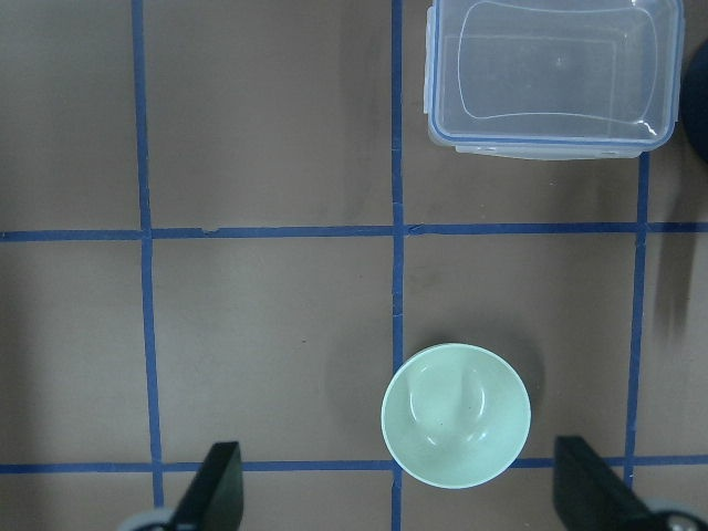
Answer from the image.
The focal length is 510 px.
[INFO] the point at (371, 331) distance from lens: 20.0 in
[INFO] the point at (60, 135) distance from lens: 19.1 in
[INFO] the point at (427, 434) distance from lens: 20.2 in
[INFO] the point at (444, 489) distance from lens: 20.6 in
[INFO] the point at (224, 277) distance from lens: 19.7 in
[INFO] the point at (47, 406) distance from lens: 20.2 in
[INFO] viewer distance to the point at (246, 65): 18.9 in
